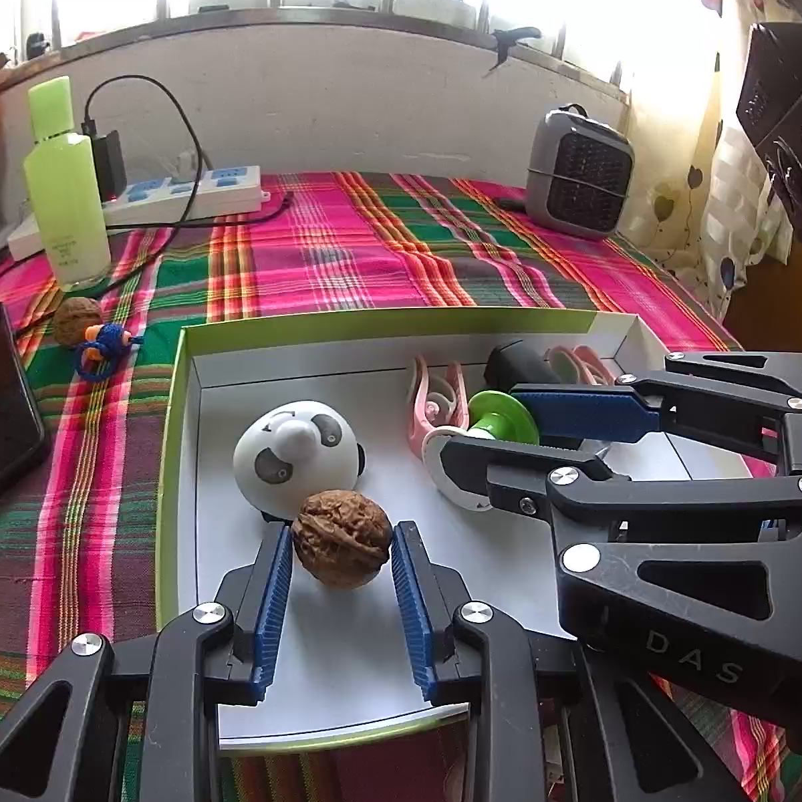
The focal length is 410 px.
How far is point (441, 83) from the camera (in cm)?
38.9
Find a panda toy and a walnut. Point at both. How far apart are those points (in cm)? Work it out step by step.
Panda toy: at (301, 450), depth ≈ 13.5 cm
Walnut: at (342, 531), depth ≈ 10.9 cm
Offset in the image plane ≈ 2.5 cm
Depth offset = 13.5 - 10.9 = 2.6 cm
Straight-line distance = sqrt(offset in the image plane^2 + depth offset^2) = sqrt(2.5^2 + 2.6^2) = 3.6 cm
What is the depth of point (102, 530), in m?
0.132
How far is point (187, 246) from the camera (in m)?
0.269
